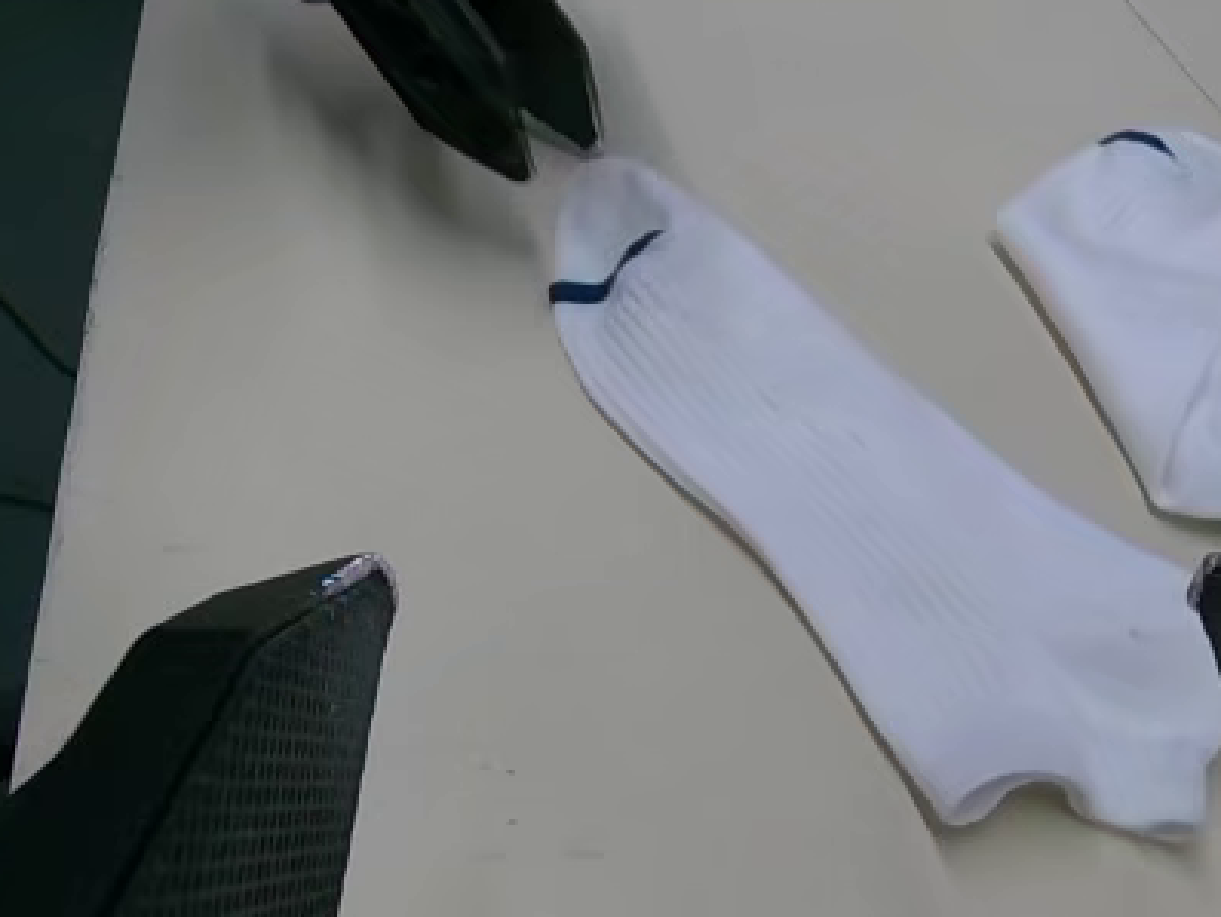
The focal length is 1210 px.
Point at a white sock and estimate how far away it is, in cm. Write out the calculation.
Location: (1013, 645)
Endpoints: (557, 310), (1205, 805)
Size in the image = √((1205 - 557)² + (805 - 310)²) = 815 px
Real size ≈ 19.1 cm
Depth = focal length × real size / size in the image = 1210 × 19.1 / 815 = 28.4 cm
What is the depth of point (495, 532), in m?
0.26
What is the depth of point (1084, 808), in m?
0.24
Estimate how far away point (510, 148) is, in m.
0.31
